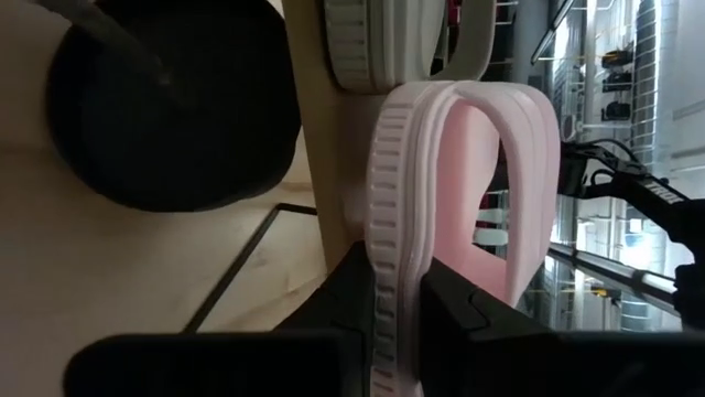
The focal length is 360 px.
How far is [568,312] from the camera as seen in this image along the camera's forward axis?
3.800 meters

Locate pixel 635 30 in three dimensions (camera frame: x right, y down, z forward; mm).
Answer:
(2791, -1706, 3515)

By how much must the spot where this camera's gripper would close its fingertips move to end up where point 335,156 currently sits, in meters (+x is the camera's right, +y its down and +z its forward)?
(-0.018, -0.038, 0.039)

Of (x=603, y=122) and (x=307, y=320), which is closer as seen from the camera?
(x=307, y=320)

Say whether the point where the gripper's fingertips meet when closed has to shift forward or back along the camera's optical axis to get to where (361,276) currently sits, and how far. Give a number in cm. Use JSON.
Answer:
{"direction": "back", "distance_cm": 2.8}

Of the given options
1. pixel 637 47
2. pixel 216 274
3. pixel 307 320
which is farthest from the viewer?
pixel 637 47

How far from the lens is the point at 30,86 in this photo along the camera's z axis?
0.536 feet

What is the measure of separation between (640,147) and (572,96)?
1049 mm

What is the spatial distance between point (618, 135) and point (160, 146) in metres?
4.433

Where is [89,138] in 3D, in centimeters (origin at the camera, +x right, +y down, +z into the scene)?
(-12.2, -2.9, 16.3)

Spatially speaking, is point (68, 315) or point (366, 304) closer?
point (366, 304)

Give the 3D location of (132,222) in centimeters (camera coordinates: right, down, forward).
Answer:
(-14.0, 1.3, 22.4)

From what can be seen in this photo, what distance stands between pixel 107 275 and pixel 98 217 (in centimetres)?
3.5

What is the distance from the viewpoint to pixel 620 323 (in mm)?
3335

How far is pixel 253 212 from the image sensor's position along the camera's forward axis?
37.3cm

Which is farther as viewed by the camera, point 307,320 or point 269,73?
point 269,73

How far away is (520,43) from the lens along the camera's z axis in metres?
4.444

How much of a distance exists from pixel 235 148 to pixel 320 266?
44.0cm

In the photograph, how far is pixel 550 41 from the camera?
436.0 centimetres

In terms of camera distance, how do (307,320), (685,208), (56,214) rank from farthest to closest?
(685,208)
(56,214)
(307,320)

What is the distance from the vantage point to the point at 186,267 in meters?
0.274

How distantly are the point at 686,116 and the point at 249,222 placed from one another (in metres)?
4.024

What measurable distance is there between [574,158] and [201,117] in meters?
0.575

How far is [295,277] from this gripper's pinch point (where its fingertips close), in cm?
40.3

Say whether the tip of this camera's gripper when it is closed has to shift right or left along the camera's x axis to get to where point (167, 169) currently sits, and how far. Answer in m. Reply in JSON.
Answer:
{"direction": "left", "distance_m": 0.098}

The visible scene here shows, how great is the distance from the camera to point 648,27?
3.383 metres

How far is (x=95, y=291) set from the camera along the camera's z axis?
20.0 cm
